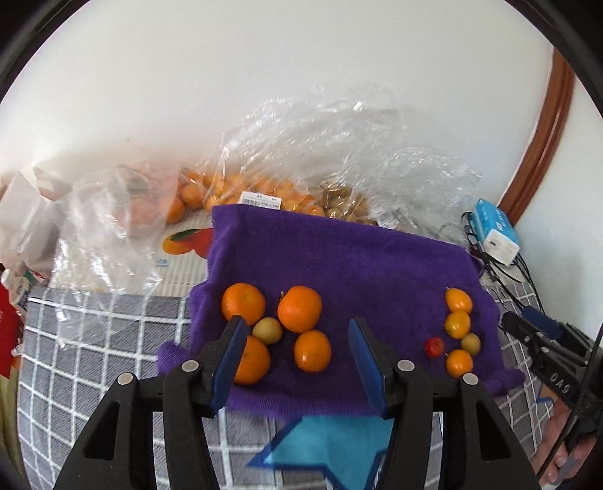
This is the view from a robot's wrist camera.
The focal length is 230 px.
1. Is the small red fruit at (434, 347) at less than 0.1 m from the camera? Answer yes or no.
no
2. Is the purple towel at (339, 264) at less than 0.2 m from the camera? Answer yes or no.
no
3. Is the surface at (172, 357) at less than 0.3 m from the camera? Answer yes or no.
yes
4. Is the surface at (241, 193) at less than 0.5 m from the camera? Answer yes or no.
yes
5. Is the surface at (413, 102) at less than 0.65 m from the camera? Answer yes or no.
yes
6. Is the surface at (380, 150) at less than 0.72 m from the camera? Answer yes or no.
yes
